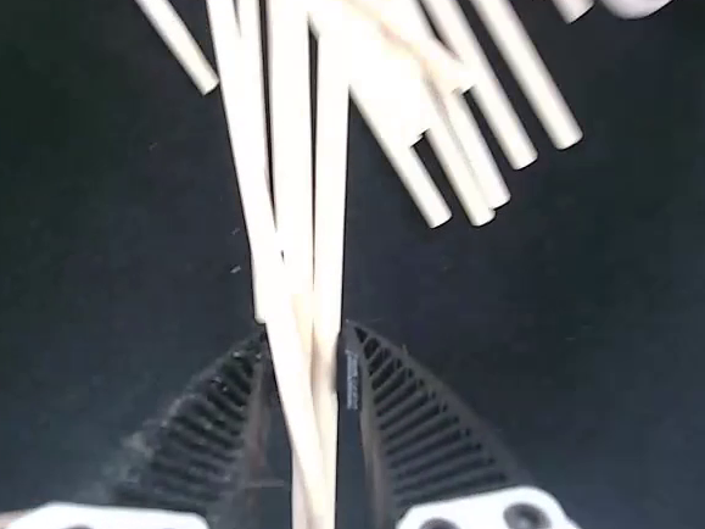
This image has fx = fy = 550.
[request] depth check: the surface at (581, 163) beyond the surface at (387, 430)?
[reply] yes
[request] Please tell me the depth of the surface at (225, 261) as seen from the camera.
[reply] 18.4 cm
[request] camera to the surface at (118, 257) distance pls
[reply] 17.8 cm
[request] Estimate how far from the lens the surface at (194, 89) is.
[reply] 17.3 cm
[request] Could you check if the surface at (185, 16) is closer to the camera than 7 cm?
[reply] no
